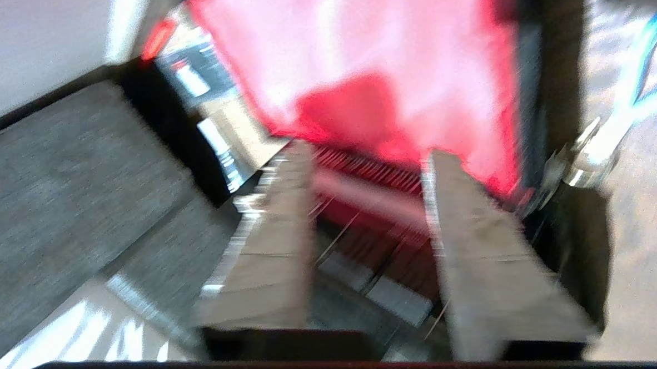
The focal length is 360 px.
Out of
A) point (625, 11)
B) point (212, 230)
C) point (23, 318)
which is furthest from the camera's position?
point (212, 230)

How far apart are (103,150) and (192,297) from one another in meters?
0.322

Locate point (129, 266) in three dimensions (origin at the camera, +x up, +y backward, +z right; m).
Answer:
(-0.150, -0.664, -0.361)

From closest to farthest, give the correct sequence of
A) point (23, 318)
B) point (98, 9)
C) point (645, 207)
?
point (645, 207) < point (98, 9) < point (23, 318)

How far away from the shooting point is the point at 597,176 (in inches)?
8.78

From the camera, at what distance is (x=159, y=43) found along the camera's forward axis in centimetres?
58.2

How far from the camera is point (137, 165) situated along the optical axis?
63.1cm

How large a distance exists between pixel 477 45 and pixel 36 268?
68.6 centimetres

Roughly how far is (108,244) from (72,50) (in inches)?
12.24

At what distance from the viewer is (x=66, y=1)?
0.348 meters

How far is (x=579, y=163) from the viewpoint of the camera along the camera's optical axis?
223 millimetres

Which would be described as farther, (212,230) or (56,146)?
(212,230)

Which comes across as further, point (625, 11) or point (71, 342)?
point (71, 342)

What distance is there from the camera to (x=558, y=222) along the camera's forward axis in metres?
0.238

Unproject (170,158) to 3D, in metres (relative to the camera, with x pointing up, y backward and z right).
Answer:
(0.047, -0.664, -0.288)

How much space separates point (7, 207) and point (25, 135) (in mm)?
110

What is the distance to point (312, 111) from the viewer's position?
0.308 m

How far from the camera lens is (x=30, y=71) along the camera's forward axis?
46.2 cm

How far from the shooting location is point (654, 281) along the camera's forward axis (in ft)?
0.808

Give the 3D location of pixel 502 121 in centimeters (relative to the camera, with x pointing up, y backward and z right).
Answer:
(3.5, -19.3, 9.6)

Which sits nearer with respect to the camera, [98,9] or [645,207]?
[645,207]

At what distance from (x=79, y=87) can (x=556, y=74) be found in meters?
0.697

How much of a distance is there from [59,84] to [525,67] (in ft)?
2.216
